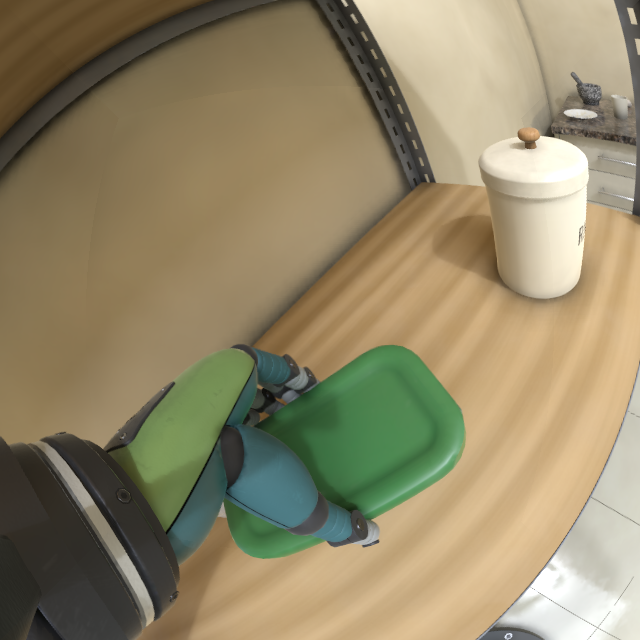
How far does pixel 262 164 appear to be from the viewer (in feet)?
1.226

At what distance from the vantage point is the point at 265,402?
0.674ft

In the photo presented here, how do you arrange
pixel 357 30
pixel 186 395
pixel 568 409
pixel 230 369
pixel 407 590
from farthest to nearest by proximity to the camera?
1. pixel 357 30
2. pixel 568 409
3. pixel 407 590
4. pixel 230 369
5. pixel 186 395

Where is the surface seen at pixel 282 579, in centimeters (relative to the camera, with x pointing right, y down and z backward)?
(-3.4, 23.4, -19.6)

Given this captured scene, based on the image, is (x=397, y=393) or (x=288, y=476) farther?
(x=397, y=393)

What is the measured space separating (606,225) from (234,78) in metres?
0.540

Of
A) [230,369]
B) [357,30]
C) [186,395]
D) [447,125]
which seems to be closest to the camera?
[186,395]

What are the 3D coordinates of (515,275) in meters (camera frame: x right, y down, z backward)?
(0.203, -0.046, -0.262)

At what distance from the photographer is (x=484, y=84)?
600mm

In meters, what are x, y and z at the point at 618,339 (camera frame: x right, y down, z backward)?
(0.282, 0.018, -0.181)

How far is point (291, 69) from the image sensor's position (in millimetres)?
335

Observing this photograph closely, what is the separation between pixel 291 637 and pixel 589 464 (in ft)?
0.925

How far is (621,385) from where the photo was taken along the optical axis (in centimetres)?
15.8

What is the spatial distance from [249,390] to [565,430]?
9.48 inches

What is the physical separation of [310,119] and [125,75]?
278 mm

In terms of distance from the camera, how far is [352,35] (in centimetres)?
34.1

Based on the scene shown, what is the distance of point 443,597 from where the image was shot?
0.136 meters

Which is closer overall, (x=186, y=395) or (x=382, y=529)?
(x=186, y=395)

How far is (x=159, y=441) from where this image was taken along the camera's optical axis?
2.76 inches

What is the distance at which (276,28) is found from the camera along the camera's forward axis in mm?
291

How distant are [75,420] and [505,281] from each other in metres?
0.601

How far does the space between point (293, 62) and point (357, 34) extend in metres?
0.141

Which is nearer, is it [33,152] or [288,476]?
[288,476]
